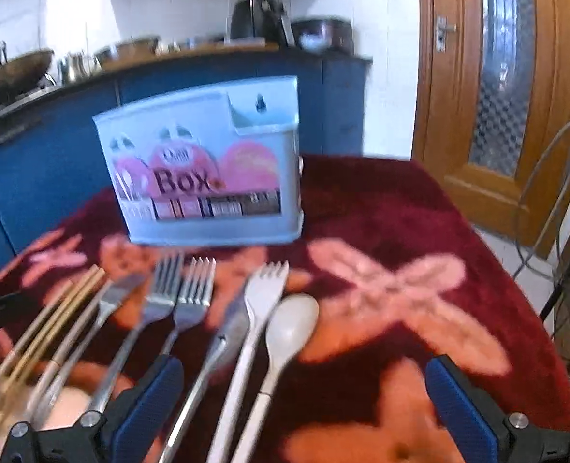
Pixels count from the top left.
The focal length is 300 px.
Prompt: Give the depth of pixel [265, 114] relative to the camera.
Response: about 27.1 centimeters

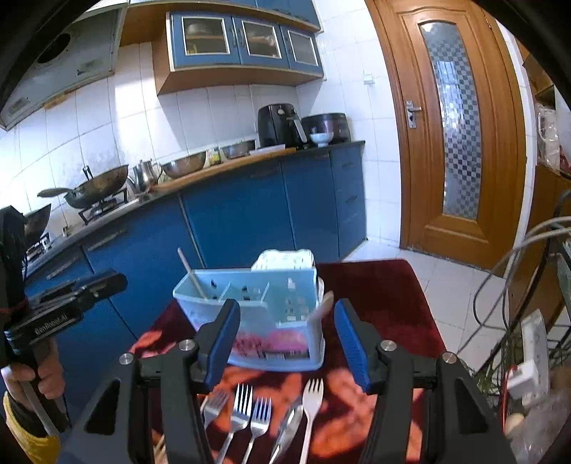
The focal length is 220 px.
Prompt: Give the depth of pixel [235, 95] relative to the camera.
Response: about 115.4 centimeters

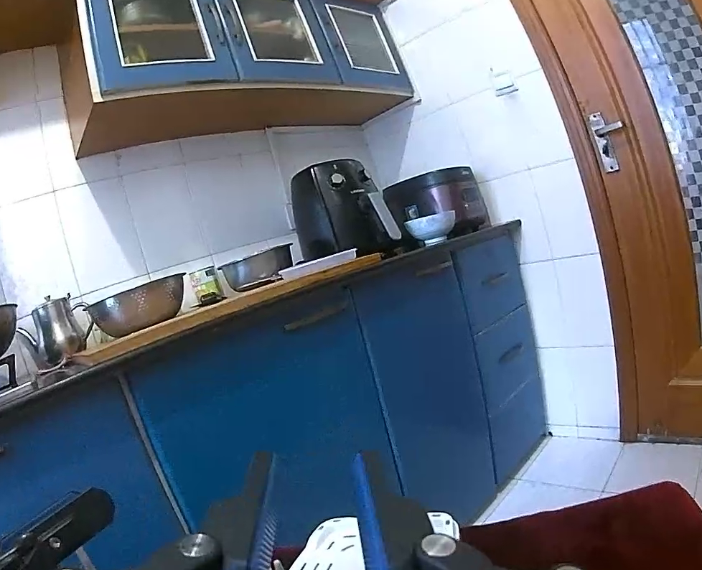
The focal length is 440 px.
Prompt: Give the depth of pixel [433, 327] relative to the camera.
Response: about 105.2 centimeters

